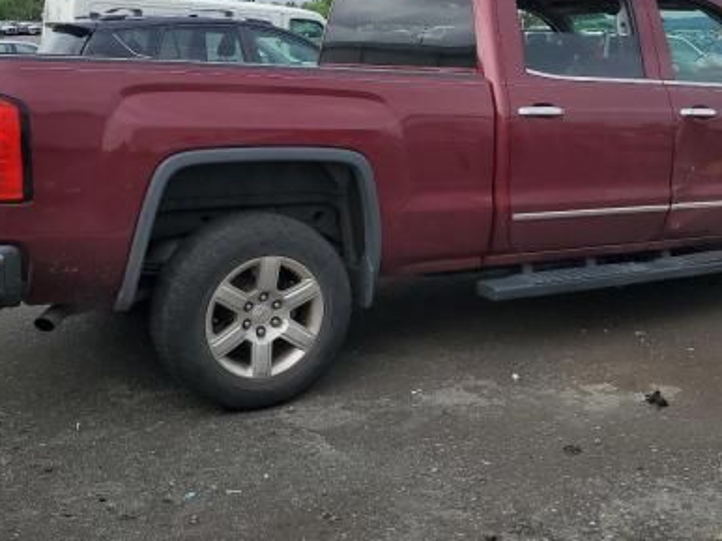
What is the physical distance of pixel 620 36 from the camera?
5033 mm

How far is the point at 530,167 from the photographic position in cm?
455

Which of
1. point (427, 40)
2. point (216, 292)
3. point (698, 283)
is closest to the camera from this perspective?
point (216, 292)

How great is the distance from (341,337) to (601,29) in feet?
6.98

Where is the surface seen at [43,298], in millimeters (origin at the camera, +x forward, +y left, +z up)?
(3785, 1177, -102)

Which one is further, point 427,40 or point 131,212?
point 427,40

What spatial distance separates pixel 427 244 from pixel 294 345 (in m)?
0.75

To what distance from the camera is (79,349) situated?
4911mm

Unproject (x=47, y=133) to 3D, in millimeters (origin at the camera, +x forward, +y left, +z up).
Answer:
(3530, 1096, 479)

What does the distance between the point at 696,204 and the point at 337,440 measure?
2.46 metres

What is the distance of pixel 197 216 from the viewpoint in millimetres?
4073

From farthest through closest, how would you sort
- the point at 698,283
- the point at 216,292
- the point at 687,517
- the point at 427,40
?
the point at 698,283, the point at 427,40, the point at 216,292, the point at 687,517

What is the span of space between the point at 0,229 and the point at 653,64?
10.6 ft

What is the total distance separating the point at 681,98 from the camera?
5038mm

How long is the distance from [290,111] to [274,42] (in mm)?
7593

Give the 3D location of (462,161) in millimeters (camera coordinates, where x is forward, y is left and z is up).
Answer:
(4373, -448, 476)

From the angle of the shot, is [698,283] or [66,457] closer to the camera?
[66,457]

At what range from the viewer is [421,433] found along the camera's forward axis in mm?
3962

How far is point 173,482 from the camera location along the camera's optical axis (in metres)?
3.56

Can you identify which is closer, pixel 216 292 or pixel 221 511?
pixel 221 511

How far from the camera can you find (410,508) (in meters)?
3.36

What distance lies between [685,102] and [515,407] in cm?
193

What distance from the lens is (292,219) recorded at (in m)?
4.12
